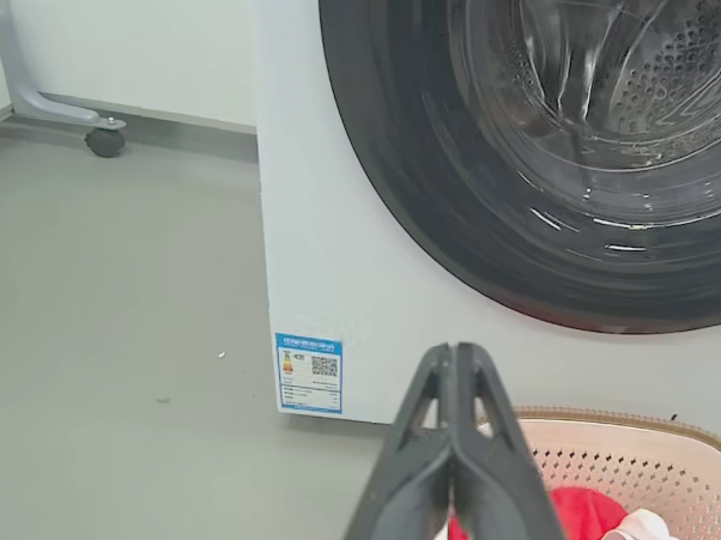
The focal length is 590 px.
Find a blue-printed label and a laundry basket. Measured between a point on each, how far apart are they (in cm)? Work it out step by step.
Blue-printed label: pixel (307, 355), depth ≈ 60.7 cm
Laundry basket: pixel (642, 459), depth ≈ 57.2 cm
Difference across the image ≈ 35.2 cm
Depth difference = 60.7 − 57.2 = 3.5 cm
Straight-line distance = √(difference across the image² + depth difference²) = √(35.2² + 3.5²) = 35.4 cm
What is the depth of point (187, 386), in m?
0.71
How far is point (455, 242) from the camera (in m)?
0.49
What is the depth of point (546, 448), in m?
0.57
